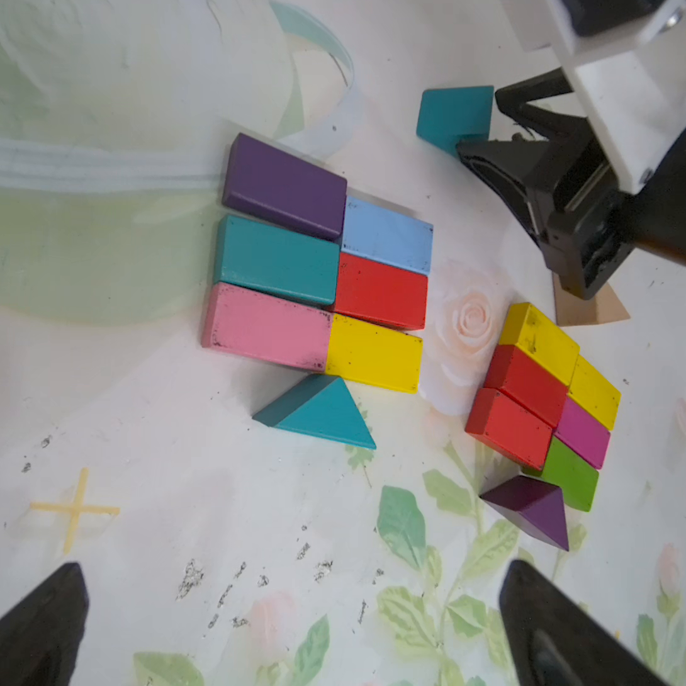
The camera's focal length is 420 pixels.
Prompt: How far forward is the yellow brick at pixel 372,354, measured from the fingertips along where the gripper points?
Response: Something like 13.6cm.

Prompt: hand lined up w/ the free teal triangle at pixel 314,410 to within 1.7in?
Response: Yes

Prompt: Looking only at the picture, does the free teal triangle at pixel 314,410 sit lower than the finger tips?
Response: No.

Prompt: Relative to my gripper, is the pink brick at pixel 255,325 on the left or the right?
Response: I'd say left.

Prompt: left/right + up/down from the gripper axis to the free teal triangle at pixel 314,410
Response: Shift 0.7cm right and 2.2cm down.

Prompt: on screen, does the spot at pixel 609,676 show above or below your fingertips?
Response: The spot at pixel 609,676 appears below the fingertips in the image.

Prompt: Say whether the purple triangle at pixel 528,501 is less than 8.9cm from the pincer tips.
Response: No

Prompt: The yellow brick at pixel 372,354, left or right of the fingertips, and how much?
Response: About 3.9cm right, I think.

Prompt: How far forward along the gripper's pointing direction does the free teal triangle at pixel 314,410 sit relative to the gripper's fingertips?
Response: 9.8cm.

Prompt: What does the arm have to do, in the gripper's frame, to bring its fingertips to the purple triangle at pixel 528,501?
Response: Move 14.0cm right, 10.6cm down and 12.9cm forward.

